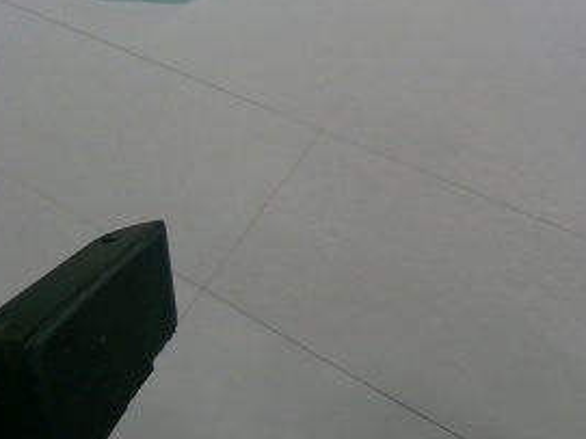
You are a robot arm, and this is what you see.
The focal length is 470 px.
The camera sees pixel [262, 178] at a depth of 22.1cm.
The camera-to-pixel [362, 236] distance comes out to 19.7cm.
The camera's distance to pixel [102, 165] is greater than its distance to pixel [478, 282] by 6.4cm.
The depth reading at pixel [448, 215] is 19.5cm.
